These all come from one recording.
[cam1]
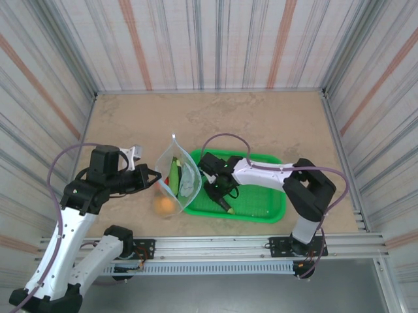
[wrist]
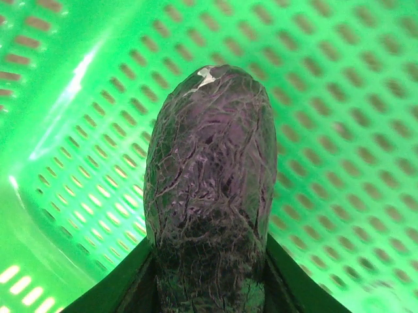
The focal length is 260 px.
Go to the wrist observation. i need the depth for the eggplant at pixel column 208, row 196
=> 66 mm
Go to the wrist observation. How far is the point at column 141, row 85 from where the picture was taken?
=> 97 mm
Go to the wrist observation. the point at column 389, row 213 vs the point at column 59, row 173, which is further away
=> the point at column 59, row 173
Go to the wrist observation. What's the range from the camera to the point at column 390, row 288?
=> 103 mm
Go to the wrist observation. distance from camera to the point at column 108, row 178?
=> 111 mm
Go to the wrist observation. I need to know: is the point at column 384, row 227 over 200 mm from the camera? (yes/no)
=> no
